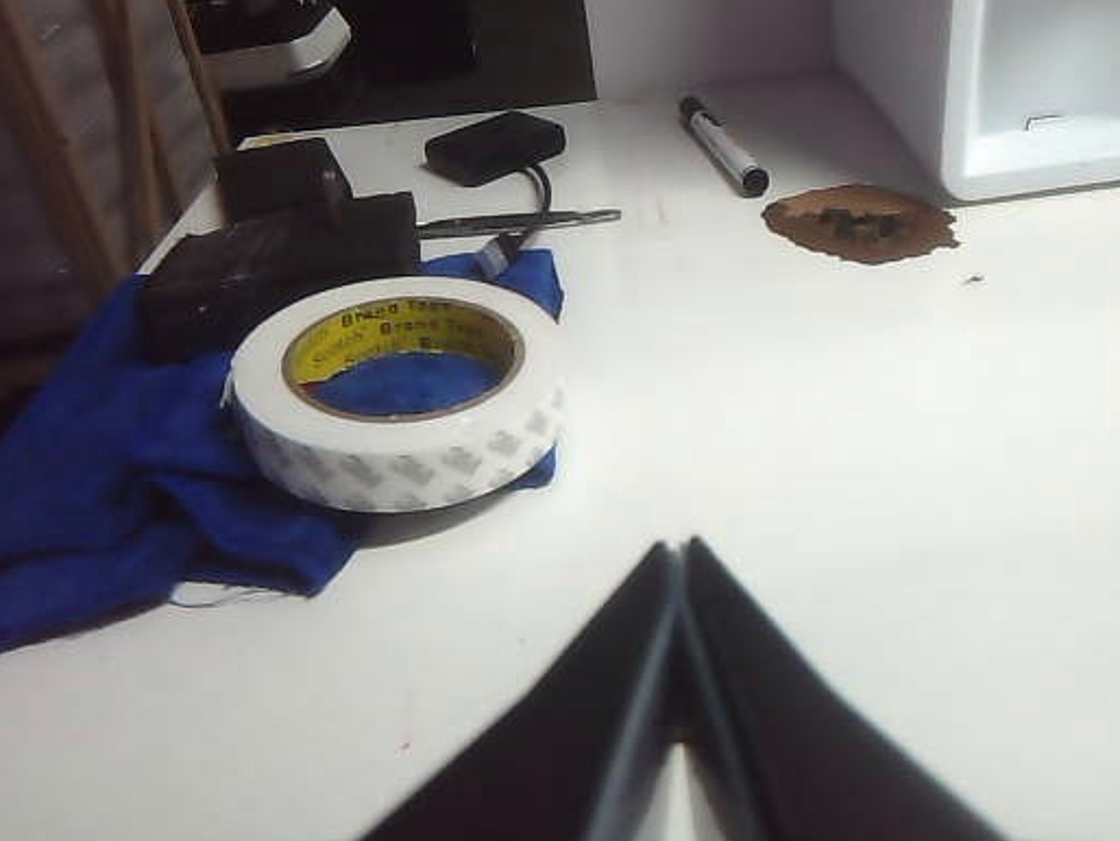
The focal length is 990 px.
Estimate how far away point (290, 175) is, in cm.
59.6
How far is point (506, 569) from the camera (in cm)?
31.8
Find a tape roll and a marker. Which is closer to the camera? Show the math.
Tape roll: at (378, 465), depth ≈ 30.4 cm
Marker: at (750, 177), depth ≈ 54.5 cm
Depths: 30.4 < 54.5
Closer: tape roll
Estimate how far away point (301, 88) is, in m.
2.745
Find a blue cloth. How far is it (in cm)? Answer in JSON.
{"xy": [120, 493], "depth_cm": 33.8}
